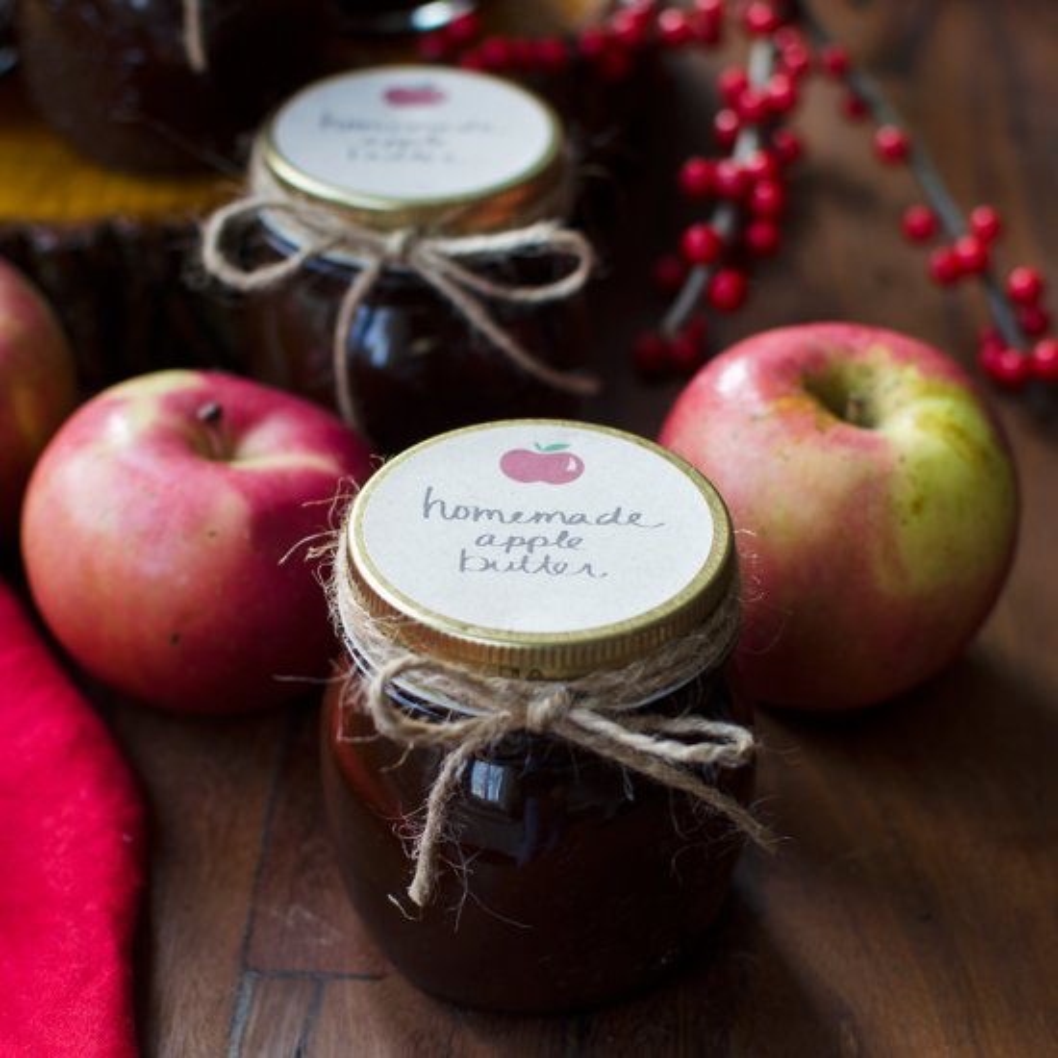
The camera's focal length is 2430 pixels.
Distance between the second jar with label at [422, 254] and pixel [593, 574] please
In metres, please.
Close to 0.121 metres.
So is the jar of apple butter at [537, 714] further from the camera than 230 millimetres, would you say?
Yes
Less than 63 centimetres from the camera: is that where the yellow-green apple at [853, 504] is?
Yes
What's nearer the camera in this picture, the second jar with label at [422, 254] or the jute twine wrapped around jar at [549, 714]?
That would be the jute twine wrapped around jar.
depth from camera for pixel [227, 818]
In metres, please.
Approximately 0.509 metres.
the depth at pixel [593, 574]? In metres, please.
The camera is 0.430 metres from pixel [593, 574].
